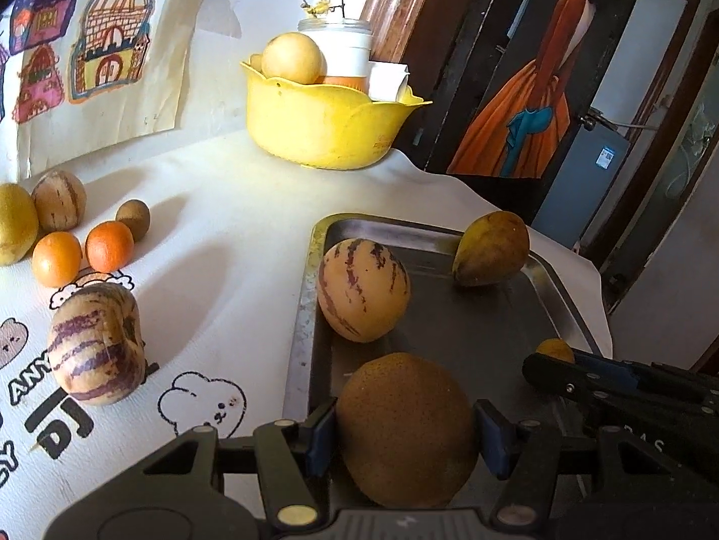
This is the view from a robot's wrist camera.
The kiwi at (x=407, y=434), compared to the small orange fruit at (x=110, y=243), appears on the right side in the image.
Judged by distance to the camera, the yellow bowl at (x=326, y=126) versus the small orange fruit at (x=110, y=243) is farther.
In image terms, the vertical direction the striped melon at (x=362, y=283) must move to reach the kiwi is down.
Moving the small orange fruit at (x=110, y=243) over to the yellow bowl at (x=326, y=126) requires a horizontal shift in the frame to the right.
The small orange fruit at (x=110, y=243), compared to the striped melon, appears on the left side in the image.
toward the yellow bowl at (x=326, y=126), the camera-relative depth direction for the kiwi: farther
Sliding the yellow bowl at (x=326, y=126) over to the kiwi would move it in the image in this vertical direction: down.
the striped melon is the destination; in depth from the camera, the yellow bowl at (x=326, y=126) goes closer
